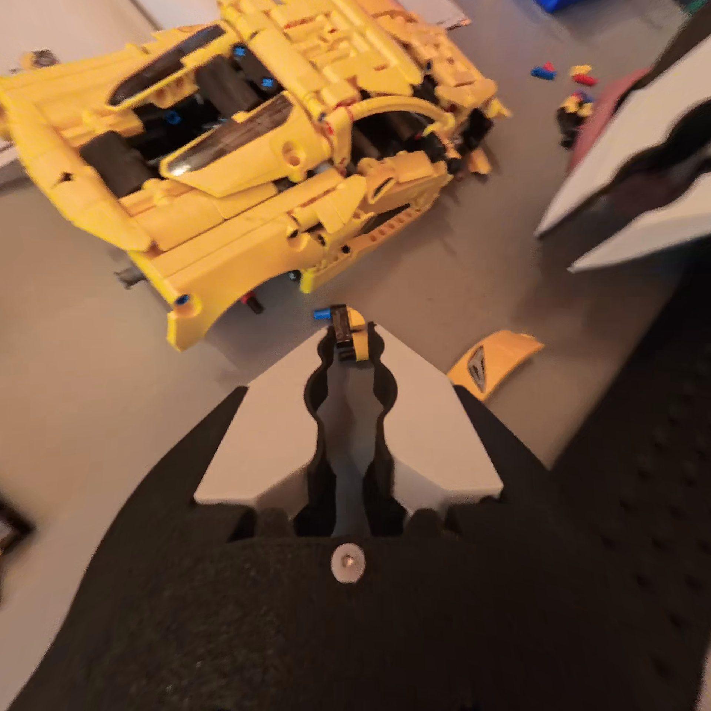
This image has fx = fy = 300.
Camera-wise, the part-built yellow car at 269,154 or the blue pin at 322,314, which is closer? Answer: The part-built yellow car.
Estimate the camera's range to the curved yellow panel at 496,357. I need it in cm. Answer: 16.3 cm.
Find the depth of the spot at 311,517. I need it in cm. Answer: 13.2 cm.
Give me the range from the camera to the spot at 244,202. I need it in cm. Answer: 11.2 cm.
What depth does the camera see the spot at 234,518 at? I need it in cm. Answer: 6.0 cm.
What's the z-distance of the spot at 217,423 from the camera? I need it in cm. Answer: 8.1 cm.
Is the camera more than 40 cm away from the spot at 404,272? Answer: No.
